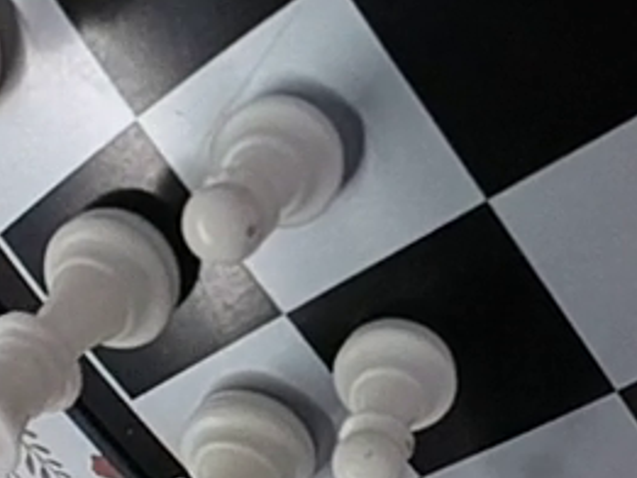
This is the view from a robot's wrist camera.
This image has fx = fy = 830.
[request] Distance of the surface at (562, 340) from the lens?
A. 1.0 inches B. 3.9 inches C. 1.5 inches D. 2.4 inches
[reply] B. 3.9 inches
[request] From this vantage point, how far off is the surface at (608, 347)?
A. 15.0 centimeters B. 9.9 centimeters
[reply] B. 9.9 centimeters
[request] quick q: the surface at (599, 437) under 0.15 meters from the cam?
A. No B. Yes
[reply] B. Yes
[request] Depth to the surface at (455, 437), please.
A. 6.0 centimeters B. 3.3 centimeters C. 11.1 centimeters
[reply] C. 11.1 centimeters
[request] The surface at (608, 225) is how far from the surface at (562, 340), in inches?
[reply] 0.7 inches
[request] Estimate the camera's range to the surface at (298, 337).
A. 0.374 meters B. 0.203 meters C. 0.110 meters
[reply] C. 0.110 meters
